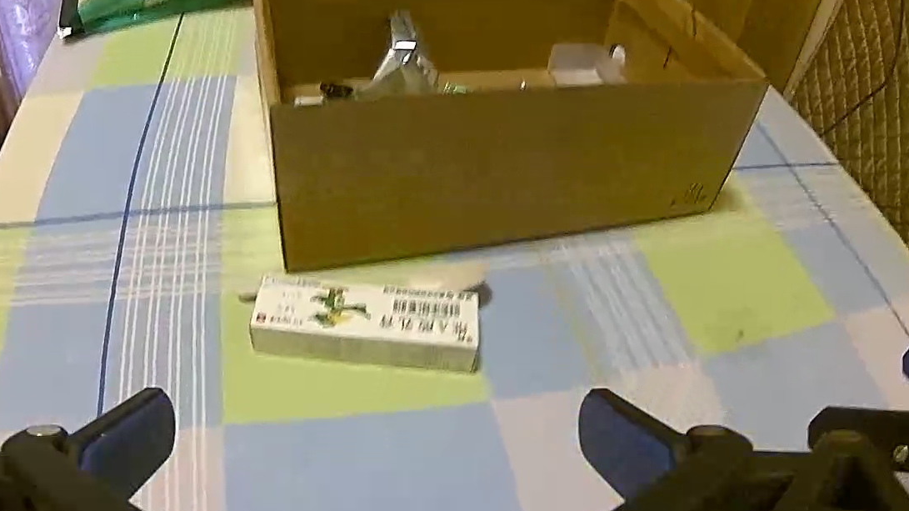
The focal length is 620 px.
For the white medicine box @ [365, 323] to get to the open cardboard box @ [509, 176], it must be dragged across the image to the right.
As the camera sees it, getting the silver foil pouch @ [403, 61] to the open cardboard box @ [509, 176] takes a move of 6 centimetres to the right, 8 centimetres down and 5 centimetres back.
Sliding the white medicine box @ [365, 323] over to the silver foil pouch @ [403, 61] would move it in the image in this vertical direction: up.
